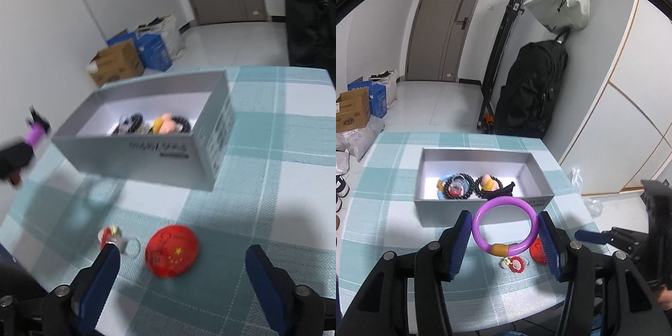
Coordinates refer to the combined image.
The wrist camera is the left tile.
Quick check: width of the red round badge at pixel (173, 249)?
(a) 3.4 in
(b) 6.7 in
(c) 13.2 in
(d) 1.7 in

d

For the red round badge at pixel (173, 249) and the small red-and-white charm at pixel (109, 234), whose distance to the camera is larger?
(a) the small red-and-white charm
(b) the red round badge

a

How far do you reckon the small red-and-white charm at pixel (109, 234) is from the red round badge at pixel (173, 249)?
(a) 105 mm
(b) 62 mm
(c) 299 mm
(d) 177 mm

b

